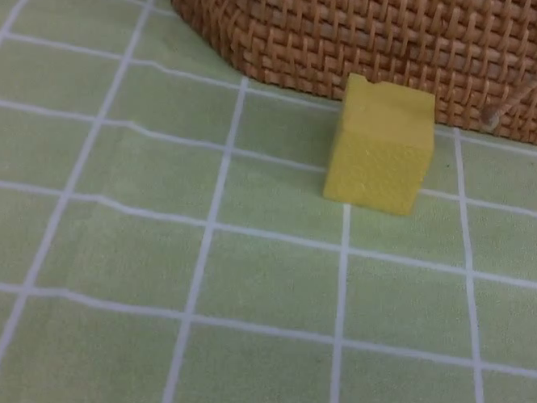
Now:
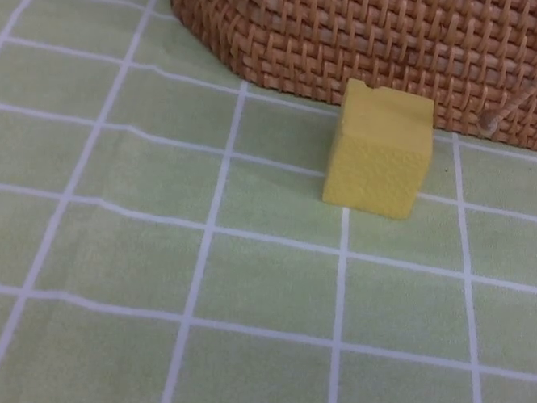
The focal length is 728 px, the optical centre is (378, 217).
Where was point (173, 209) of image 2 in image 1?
[173, 206]
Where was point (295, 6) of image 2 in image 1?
[295, 0]
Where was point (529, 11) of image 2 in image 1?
[530, 5]
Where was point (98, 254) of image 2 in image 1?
[99, 252]
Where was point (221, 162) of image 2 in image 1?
[222, 158]
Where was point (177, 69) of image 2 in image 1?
[177, 64]
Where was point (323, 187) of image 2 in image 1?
[324, 183]
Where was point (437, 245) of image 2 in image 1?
[438, 240]
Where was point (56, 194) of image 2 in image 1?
[56, 191]
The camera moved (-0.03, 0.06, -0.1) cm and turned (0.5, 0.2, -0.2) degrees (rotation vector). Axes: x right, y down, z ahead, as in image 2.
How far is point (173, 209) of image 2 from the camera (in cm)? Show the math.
Match in image 1: (173, 206)
Lens distortion: small
Without the rotation = (173, 206) rotated by (-0.5, -0.2, 0.2) degrees = (170, 212)
Disparity in x = 170 − 173 = -3 px, too small to triangulate
Estimated depth ≈ 25.0 cm
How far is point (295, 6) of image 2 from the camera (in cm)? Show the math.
Match in image 1: (295, 0)
Lens distortion: small
Without the rotation = (295, 0) rotated by (-0.5, -0.2, 0.2) degrees = (293, 7)
Disparity in x = 293 − 295 = -2 px, too small to triangulate
Estimated depth ≈ 28.3 cm
